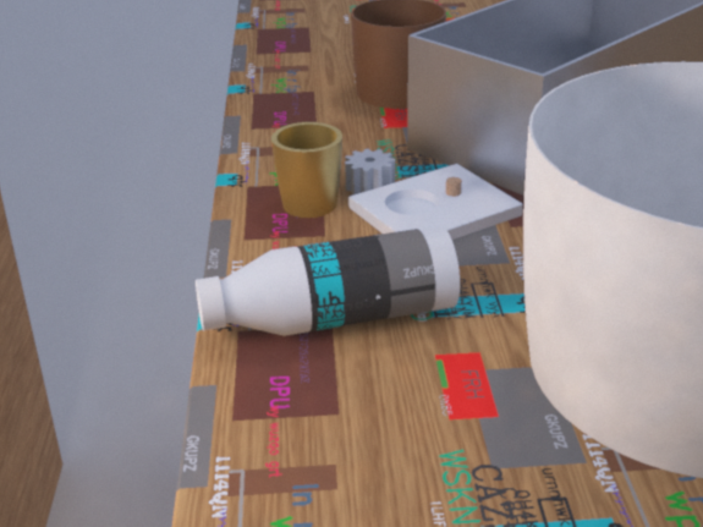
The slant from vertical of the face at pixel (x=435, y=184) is 90 deg.
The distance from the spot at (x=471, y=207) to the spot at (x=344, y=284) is 6.7 inches.
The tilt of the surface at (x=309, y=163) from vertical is 3 deg.
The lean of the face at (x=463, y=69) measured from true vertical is 0 deg.
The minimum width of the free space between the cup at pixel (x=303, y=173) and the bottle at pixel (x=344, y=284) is 3.9 inches.
